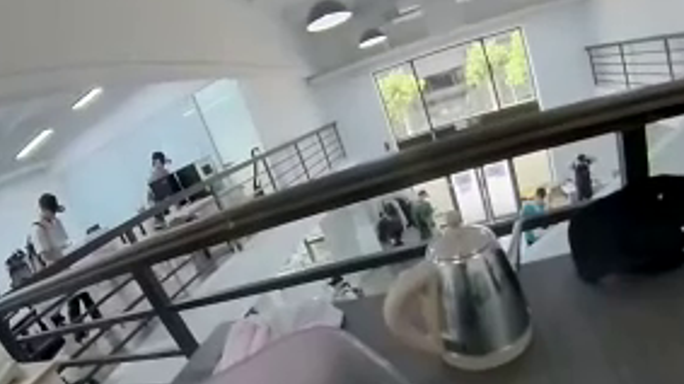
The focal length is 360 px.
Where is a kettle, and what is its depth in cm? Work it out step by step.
Pixel: (482, 300)
Edge pixels: (428, 353), (506, 257)
Apparent size = √((506 - 428)² + (353 - 257)²) = 124 px
Actual size ≈ 18.3 cm
Distance = focal length · actual size / apparent size = 360 · 18.3 / 124 = 53.1 cm
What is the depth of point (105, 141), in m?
5.162
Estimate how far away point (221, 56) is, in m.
4.161
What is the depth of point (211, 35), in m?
4.009
